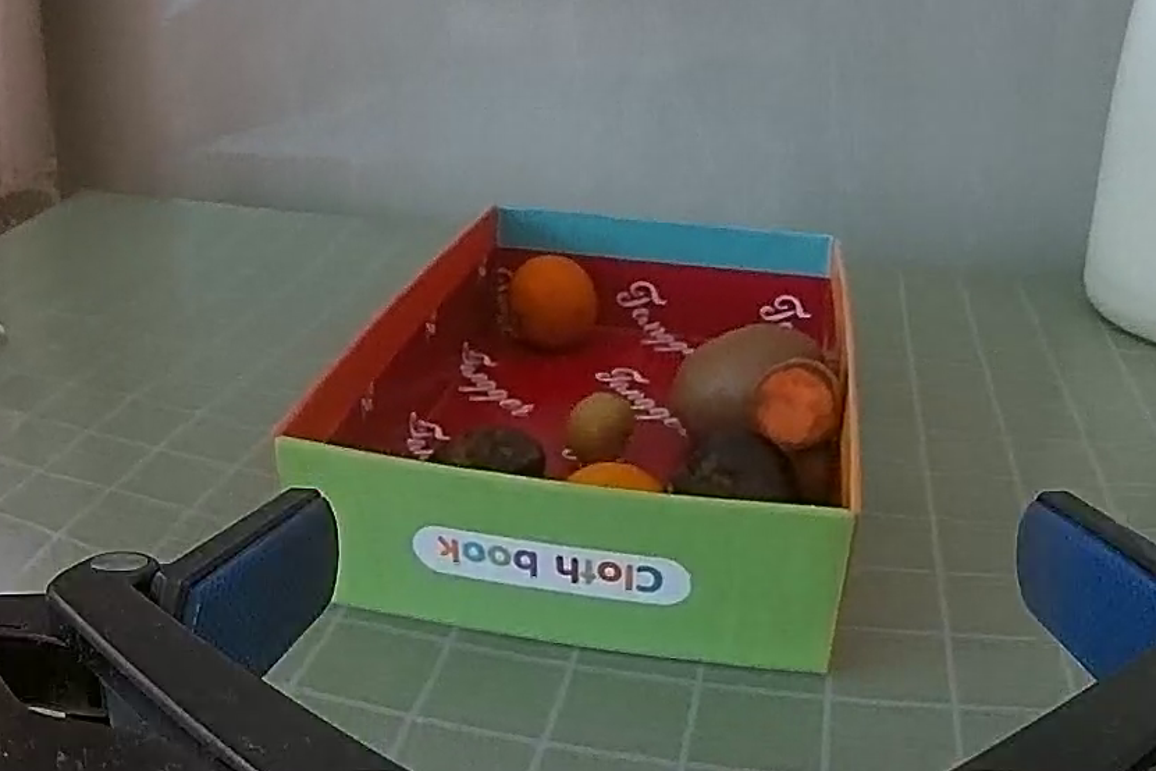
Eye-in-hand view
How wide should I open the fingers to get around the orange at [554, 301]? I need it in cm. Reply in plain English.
Side to side, the width of the orange at [554, 301] is about 4 cm.
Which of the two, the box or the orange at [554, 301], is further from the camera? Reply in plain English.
Looking at the box and the orange at [554, 301], the one further back is the orange.
